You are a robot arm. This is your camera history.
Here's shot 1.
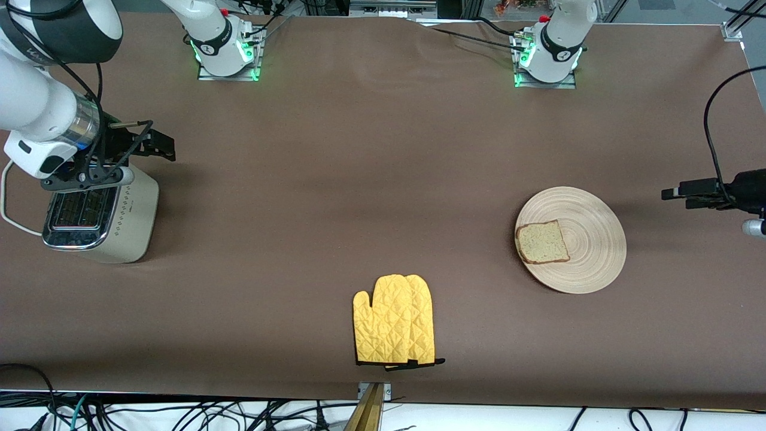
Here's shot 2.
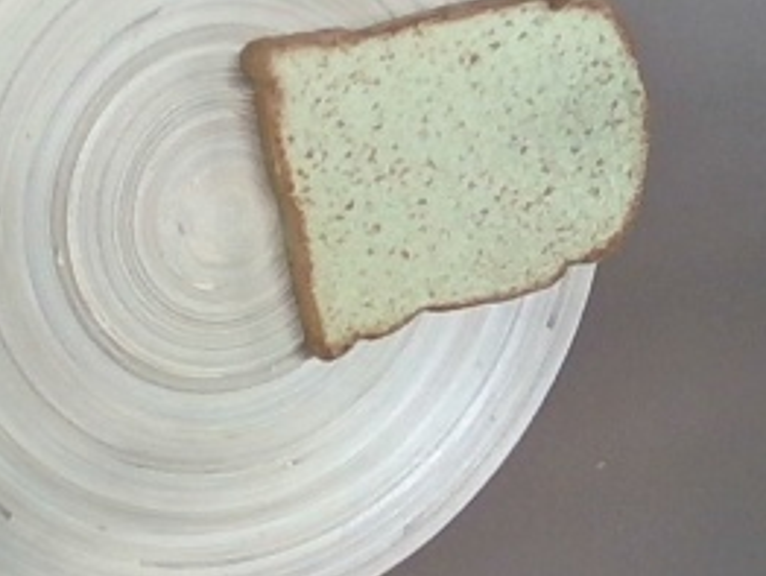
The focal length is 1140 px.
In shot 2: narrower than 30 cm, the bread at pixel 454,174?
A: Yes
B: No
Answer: A
